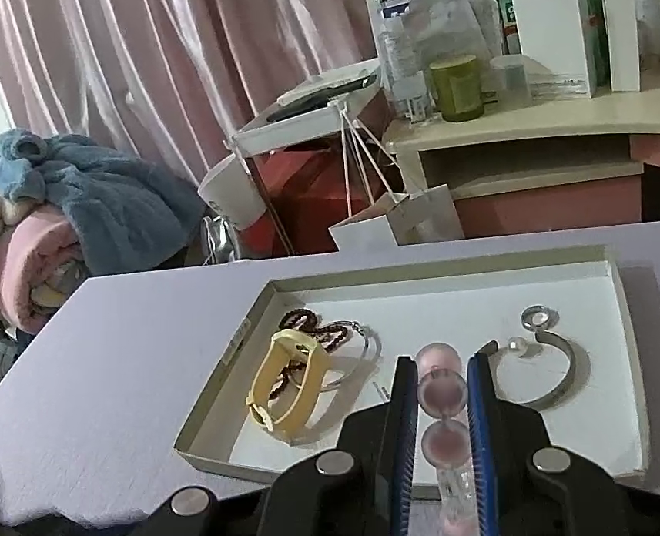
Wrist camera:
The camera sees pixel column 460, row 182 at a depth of 72.7 cm.
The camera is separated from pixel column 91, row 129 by 135.1 cm.
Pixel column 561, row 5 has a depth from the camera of 57.2 cm.
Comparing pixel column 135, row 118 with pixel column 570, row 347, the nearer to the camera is pixel column 570, row 347.
